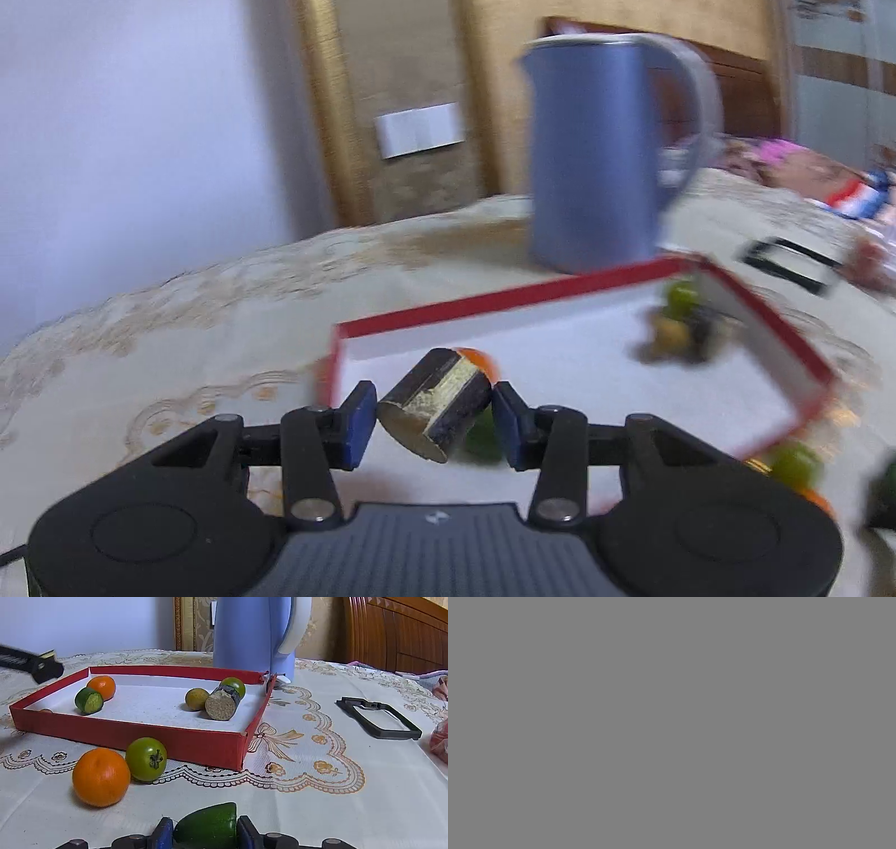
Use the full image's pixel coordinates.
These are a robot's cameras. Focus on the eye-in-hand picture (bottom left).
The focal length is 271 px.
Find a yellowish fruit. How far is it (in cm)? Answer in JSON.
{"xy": [195, 699], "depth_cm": 31.9}
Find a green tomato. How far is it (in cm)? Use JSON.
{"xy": [146, 758], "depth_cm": 20.3}
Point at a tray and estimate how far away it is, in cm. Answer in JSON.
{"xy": [120, 732], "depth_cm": 24.0}
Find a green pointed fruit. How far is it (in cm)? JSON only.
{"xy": [207, 829], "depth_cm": 12.9}
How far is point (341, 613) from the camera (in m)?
0.902
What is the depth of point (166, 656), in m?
0.642
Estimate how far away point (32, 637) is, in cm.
92.6
